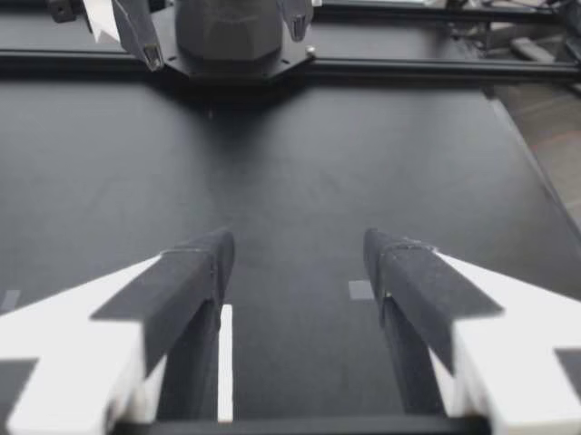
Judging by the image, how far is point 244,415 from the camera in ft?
1.205

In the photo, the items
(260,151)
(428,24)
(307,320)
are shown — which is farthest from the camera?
(428,24)

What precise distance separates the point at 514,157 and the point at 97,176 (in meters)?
0.407

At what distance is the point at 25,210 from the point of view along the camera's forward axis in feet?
1.582

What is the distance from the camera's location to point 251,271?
1.489 ft

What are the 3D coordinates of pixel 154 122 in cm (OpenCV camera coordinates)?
(-15.5, -9.3, 58.6)

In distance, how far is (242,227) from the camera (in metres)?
0.488

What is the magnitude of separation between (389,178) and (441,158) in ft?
0.223

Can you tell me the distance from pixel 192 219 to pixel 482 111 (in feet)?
1.170

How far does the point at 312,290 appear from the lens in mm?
445

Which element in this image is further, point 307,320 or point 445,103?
point 445,103

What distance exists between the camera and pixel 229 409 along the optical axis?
1.212 ft

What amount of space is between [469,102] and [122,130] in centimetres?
38.1

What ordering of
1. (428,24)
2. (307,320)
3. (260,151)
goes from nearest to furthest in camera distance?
(307,320), (260,151), (428,24)

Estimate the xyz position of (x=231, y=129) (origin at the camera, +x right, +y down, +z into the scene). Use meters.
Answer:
(-0.078, -0.087, 0.588)

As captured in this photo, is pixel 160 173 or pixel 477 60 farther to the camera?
pixel 477 60

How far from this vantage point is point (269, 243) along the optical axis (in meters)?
0.478

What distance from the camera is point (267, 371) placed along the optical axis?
0.391 metres

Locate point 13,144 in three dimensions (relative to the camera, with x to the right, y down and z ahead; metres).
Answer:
(-0.278, -0.066, 0.545)

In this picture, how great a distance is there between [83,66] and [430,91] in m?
0.395

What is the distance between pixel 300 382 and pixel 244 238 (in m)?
0.139

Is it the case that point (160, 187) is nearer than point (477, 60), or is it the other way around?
point (160, 187)

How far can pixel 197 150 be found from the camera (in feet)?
1.834
